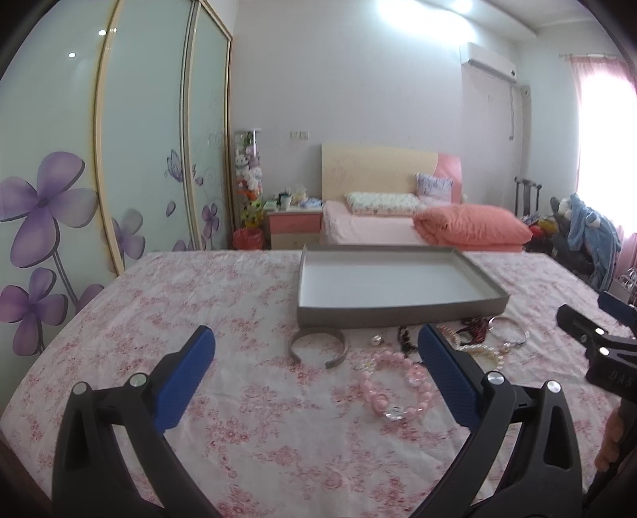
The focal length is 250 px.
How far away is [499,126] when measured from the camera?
199.9 centimetres

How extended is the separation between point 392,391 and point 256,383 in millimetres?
137

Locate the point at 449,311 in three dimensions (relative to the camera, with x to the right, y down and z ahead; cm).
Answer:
(17.8, 6.9, 29.3)

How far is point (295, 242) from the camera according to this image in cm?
212.1

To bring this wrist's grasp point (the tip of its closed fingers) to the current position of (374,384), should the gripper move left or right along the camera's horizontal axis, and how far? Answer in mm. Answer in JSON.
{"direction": "right", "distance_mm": 58}

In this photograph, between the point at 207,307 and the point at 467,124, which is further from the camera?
the point at 467,124

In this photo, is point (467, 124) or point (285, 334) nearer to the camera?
point (285, 334)

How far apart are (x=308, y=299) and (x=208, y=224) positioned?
5.346ft

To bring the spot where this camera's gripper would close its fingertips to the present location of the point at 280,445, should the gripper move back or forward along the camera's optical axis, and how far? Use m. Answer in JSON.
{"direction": "forward", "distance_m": 0.029}

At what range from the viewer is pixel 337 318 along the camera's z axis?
29.2 centimetres

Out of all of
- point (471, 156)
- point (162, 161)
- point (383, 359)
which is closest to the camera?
point (383, 359)

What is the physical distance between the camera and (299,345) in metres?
0.276

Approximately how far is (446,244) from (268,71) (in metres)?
2.139

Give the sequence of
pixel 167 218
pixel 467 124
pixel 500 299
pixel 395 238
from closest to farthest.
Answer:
pixel 500 299
pixel 167 218
pixel 395 238
pixel 467 124

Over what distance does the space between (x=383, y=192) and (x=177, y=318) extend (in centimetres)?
222.7

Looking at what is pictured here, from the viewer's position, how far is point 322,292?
0.379 m

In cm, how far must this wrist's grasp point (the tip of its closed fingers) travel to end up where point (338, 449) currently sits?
12.5

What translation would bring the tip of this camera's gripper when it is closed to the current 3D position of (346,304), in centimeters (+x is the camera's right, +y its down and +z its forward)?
(4.1, 2.9, 21.7)

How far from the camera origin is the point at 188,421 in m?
0.167

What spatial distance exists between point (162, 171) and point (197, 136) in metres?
0.499

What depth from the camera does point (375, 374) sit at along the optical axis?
0.764ft

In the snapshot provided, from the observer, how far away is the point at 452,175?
2.166m

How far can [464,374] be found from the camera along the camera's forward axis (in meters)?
0.068

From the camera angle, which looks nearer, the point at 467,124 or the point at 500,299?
the point at 500,299

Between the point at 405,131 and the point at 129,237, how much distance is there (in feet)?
7.885

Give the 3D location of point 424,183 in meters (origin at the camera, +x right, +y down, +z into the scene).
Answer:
(1.028, -0.734, 2.105)

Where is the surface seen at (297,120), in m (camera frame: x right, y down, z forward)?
(-0.185, -1.299, 2.006)
